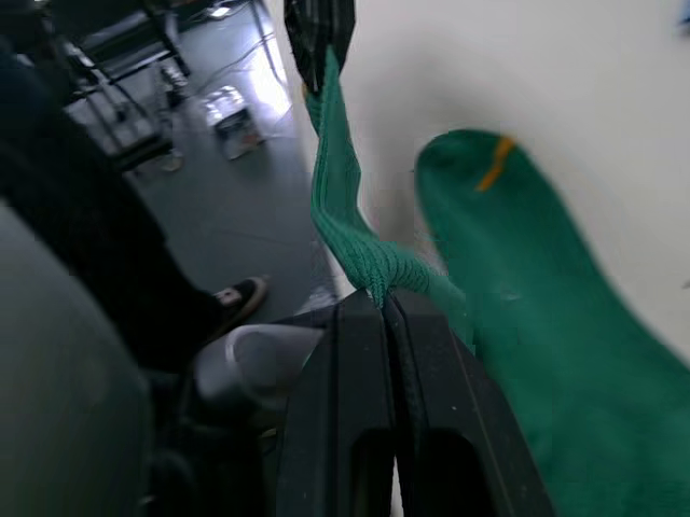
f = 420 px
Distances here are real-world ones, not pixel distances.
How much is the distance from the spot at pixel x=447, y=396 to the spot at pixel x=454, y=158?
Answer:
approx 23.3 centimetres
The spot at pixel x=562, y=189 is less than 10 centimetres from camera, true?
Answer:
No
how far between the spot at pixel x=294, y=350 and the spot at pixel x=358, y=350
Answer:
They're about 36.1 centimetres apart.
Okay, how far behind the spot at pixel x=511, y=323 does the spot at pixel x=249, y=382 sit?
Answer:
Approximately 14.3 centimetres.
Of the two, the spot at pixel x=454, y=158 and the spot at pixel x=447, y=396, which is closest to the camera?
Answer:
The spot at pixel x=447, y=396, I think.
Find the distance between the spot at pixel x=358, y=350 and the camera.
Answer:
It's about 6.7 centimetres away.
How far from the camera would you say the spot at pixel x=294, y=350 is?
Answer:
Around 41.6 centimetres.
